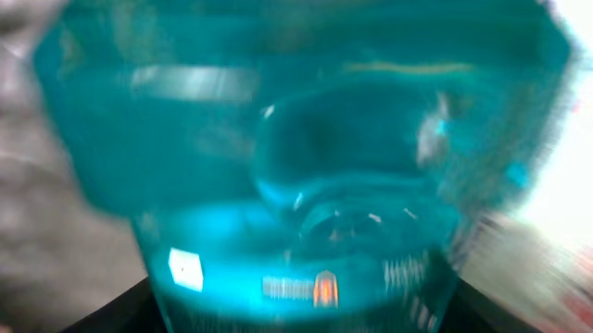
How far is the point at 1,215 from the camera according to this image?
13.7 cm

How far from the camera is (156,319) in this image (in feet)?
0.236

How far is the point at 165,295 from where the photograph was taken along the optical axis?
7.6 centimetres

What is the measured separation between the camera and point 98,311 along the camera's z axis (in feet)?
0.201

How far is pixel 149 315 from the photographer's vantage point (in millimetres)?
69

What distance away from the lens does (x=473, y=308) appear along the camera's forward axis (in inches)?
2.45

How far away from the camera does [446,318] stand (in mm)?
70

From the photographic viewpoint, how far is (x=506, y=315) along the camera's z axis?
6.0cm
